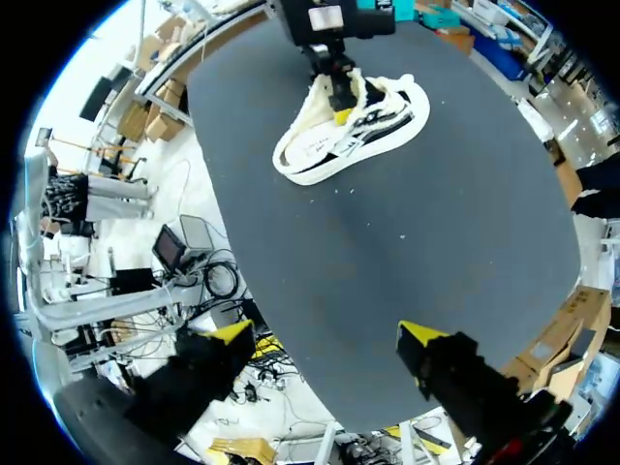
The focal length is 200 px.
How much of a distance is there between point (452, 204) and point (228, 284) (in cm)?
113.6

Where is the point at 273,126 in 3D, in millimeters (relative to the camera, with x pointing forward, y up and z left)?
(316, 221, 91)

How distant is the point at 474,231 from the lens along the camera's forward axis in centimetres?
24.8

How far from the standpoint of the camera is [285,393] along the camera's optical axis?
1113 millimetres

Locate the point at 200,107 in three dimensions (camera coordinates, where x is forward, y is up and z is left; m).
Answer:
(0.366, 0.371, 0.325)

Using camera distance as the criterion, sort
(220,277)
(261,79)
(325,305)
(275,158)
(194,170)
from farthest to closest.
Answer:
1. (194,170)
2. (220,277)
3. (261,79)
4. (325,305)
5. (275,158)

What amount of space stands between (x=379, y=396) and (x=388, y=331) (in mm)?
133

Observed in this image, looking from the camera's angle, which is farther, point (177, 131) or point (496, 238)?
point (177, 131)

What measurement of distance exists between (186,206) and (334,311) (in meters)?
1.498

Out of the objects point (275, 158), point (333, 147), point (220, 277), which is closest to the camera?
point (333, 147)

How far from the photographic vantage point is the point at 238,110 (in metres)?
0.336

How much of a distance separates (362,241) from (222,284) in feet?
3.435

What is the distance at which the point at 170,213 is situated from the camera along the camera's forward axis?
133.5 cm

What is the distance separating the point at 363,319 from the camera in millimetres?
282

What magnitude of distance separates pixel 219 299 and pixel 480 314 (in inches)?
46.94

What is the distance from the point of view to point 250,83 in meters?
0.335

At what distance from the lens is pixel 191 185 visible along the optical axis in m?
1.250

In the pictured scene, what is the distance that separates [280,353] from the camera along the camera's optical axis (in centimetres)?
109.1

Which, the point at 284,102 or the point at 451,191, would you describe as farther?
the point at 284,102

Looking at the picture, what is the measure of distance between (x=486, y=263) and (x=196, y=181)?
162.5cm

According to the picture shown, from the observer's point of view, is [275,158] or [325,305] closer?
[275,158]

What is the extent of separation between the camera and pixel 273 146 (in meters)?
0.315

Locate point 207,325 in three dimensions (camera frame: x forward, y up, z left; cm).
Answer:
(84.8, -39.4, 58.0)
